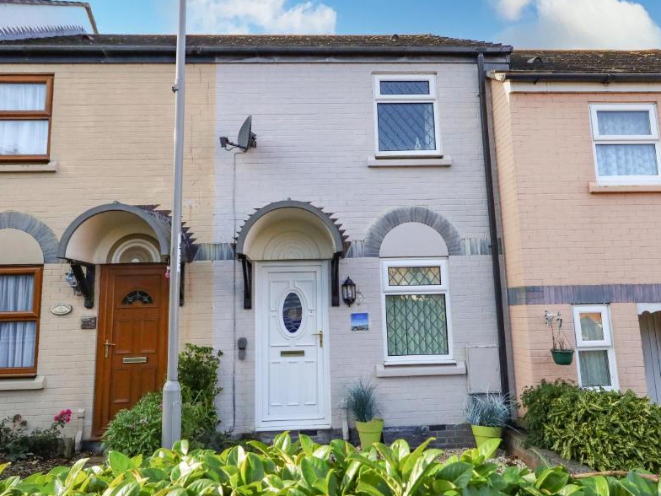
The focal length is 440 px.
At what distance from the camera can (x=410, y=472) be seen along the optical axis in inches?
64.4

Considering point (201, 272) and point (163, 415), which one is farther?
point (201, 272)

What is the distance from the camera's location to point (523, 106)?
22.9 feet

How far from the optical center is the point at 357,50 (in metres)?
7.35

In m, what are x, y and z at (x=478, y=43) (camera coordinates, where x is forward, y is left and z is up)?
(7.71, -2.52, 3.49)

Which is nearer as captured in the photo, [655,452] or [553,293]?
[655,452]

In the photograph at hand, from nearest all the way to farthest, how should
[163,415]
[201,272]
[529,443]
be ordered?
1. [163,415]
2. [529,443]
3. [201,272]

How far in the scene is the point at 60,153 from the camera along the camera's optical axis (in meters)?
6.94

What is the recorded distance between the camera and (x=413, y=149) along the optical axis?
7.45 m

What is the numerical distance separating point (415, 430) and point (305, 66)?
6.01 metres

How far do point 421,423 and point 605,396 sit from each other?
2.46 m

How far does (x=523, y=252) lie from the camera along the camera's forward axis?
6.63 m

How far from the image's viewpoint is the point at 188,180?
6993 millimetres

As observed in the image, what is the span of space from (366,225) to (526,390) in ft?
10.8

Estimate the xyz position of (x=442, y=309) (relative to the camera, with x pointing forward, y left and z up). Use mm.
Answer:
(7023, -1747, -961)

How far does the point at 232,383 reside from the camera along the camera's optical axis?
6578 mm

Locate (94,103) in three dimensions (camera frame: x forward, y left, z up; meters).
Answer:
(7.12, 3.82, 2.34)

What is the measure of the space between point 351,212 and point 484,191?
220cm

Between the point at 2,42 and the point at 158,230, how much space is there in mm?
5175

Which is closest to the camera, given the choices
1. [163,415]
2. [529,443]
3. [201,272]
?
[163,415]

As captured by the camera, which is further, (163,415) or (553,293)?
(553,293)

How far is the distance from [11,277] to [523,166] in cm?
800

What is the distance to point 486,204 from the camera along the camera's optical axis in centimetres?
725
